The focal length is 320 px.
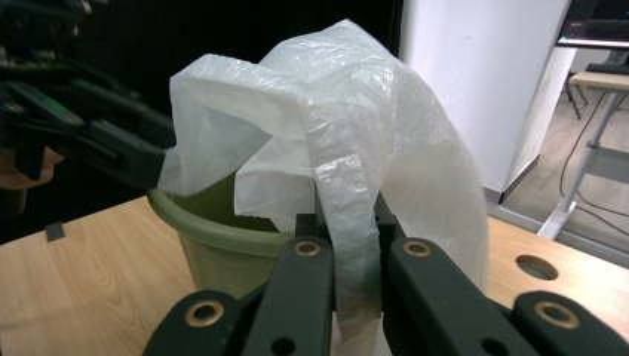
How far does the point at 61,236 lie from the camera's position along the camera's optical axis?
46.7 cm

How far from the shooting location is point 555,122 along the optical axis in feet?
10.067

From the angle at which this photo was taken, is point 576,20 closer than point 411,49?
Yes

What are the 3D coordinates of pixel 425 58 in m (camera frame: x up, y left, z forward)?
(0.654, -0.609, 1.745)

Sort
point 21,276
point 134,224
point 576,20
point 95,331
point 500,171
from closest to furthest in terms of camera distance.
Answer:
point 95,331 < point 21,276 < point 134,224 < point 576,20 < point 500,171

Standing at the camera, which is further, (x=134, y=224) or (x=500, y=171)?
(x=500, y=171)

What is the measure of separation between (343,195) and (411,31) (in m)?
1.913

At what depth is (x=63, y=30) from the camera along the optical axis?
0.188m

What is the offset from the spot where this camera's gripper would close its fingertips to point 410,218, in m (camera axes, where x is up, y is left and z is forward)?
(-0.008, -0.029, 0.015)

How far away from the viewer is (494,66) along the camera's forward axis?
1.558 meters

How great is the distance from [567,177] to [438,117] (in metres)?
2.463

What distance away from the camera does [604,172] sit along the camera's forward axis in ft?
4.869

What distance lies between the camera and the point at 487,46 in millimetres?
1547

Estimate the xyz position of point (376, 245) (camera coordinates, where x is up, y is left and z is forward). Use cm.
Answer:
(-1.7, -1.6, 8.1)

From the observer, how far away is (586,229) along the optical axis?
5.127 feet

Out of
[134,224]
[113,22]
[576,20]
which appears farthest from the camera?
[576,20]

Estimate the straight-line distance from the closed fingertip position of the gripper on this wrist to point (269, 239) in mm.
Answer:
64

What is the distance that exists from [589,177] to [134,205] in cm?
255.6

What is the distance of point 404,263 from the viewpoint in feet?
0.217

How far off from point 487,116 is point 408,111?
5.855 ft

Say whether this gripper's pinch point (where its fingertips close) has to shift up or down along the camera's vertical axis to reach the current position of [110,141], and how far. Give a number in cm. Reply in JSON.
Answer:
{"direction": "up", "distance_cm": 2.7}

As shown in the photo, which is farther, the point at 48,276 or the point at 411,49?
the point at 411,49

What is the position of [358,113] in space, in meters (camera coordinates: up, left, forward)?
(0.019, -0.013, 0.095)

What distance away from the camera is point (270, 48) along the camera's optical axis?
1455mm

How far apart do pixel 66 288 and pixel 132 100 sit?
302 mm

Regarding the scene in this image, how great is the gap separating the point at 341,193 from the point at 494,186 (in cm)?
193.2

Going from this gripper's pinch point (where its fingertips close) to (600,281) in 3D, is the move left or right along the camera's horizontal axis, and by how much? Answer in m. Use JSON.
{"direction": "right", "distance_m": 0.362}
